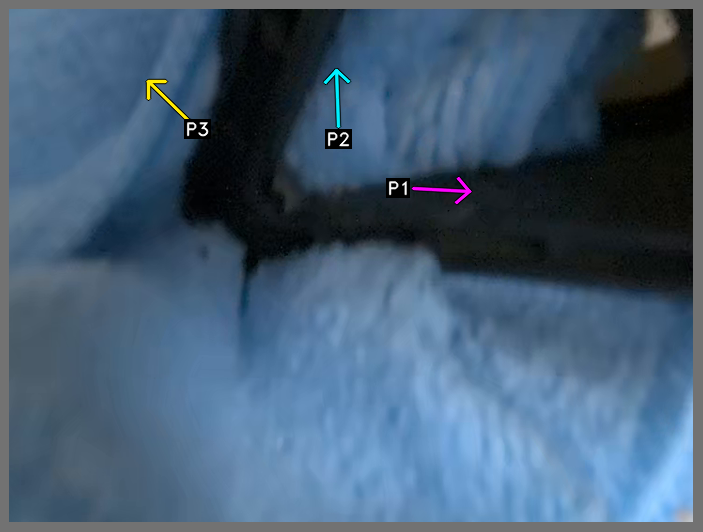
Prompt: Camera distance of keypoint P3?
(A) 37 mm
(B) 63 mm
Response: (B)

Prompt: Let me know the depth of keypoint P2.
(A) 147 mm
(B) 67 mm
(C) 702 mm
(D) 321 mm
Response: (B)

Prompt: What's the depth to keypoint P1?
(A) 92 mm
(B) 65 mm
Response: (B)

